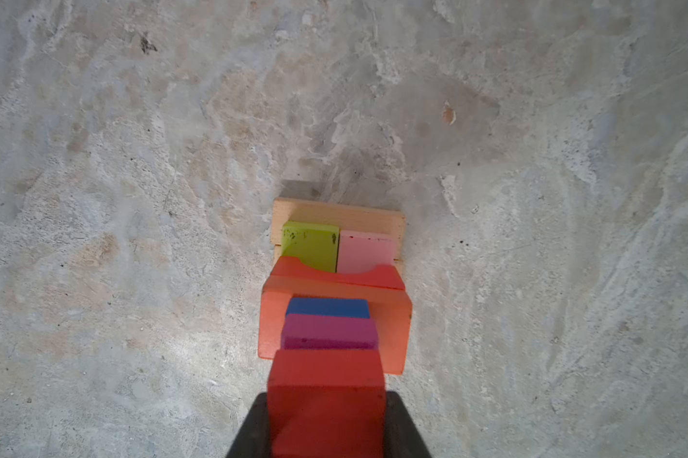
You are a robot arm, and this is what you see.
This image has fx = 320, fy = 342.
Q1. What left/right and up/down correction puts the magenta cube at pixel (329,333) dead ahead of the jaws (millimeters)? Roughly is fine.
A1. right by 1 millimeter, then up by 10 millimeters

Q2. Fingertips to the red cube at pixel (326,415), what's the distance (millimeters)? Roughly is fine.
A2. ~14 millimeters

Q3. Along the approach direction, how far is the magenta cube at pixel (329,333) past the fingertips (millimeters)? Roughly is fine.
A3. ~19 millimeters

